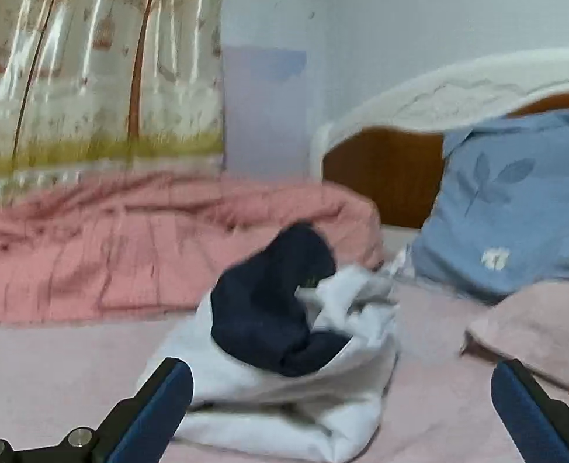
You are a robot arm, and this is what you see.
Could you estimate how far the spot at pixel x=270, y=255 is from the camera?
Approx. 331 millimetres
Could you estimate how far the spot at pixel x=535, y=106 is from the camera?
Approx. 593 millimetres
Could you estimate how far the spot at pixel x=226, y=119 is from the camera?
Approx. 1349 millimetres
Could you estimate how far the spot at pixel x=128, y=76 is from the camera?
Approx. 1135 millimetres
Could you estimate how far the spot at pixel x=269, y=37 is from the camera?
Approx. 1391 millimetres
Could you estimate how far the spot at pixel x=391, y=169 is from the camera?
Approx. 1048 millimetres
